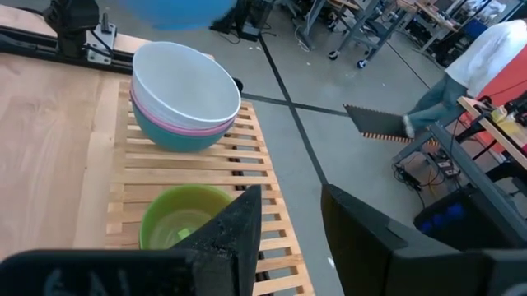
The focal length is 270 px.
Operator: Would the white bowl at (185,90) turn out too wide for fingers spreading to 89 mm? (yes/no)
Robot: Yes
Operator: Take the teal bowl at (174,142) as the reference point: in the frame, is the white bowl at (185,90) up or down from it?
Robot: Up
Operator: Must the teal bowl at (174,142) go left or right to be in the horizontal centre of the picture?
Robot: Right
